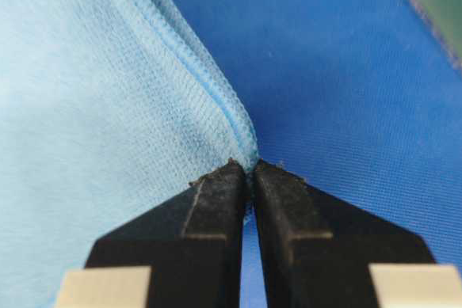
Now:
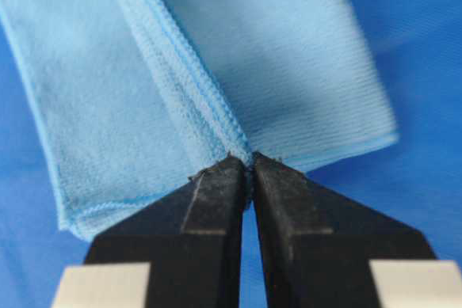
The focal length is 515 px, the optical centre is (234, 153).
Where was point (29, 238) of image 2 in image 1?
out of view
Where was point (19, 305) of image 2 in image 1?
out of view
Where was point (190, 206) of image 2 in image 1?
on the gripper
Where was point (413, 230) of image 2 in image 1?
on the gripper
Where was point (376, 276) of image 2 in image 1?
on the gripper
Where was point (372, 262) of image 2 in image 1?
on the gripper
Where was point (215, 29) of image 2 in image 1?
out of view
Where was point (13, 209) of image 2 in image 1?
out of view
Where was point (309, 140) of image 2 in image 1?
out of view
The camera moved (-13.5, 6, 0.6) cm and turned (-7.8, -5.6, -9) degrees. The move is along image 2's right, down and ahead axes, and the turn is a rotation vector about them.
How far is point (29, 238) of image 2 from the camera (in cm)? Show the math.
Same point in image 1: out of view, so can't triangulate
Depth ≈ 23.6 cm
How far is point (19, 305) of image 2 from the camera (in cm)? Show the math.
Same point in image 1: out of view, so can't triangulate
Depth ≈ 23.4 cm
